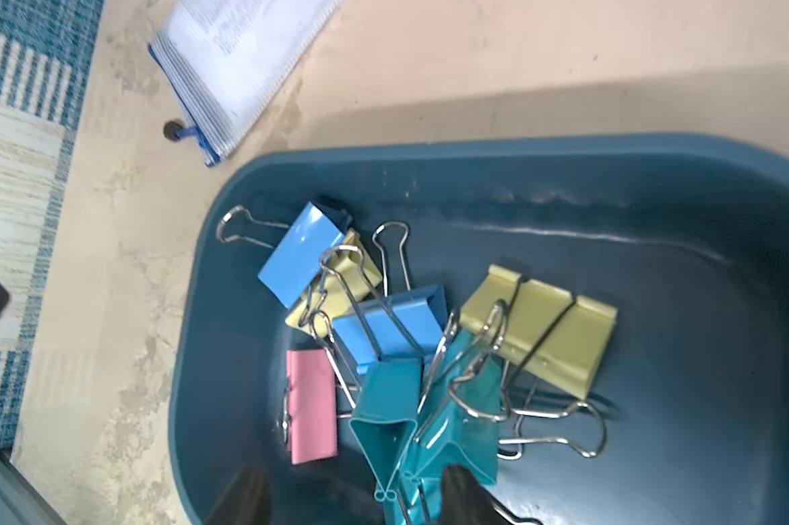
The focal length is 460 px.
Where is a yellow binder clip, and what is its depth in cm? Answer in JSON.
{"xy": [560, 326], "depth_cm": 17.4}
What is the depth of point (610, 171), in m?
0.14
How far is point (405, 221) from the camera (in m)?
0.24
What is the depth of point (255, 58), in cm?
33.1
